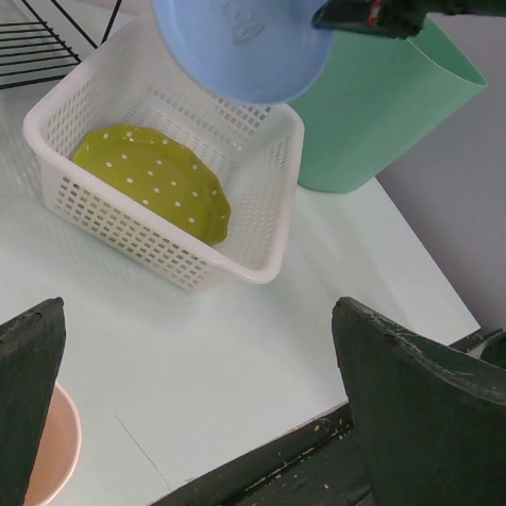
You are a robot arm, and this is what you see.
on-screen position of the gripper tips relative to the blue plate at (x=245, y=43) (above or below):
below
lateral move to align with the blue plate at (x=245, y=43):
4.7 centimeters right
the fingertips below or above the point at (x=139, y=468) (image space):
above
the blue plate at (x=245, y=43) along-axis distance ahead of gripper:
40.2 centimeters
